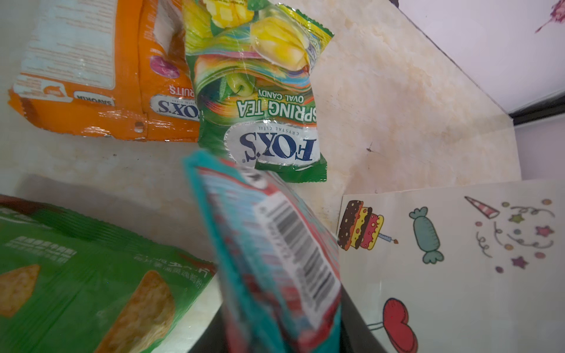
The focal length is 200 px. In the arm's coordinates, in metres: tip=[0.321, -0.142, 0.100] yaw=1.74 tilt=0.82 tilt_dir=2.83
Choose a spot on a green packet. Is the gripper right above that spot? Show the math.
Green packet: pixel (99, 289)
Going straight down, the gripper lands at: (237, 253)
Gap right in the picture ≈ -0.077 m
Gap up in the picture ≈ -0.002 m
Picture right, in the arm's axes = (cos(yaw), sin(yaw)) = (cos(1.74), sin(1.74)) = (-0.168, 0.986)
Picture up, in the arm's axes = (-sin(yaw), cos(yaw)) = (-0.986, -0.168)
Move = gap right × picture right + gap up × picture up = -0.077 × (-0.168, 0.986) + (-0.002) × (-0.986, -0.168) = (0.015, -0.076) m
Target = tip + move = (0.321, -0.142) + (0.015, -0.076) = (0.336, -0.218) m
Length of the move = √(0.015² + (-0.076)²) = 0.077 m
Lined up (within 0.02 m)? 0.077 ≥ 0.02, so no
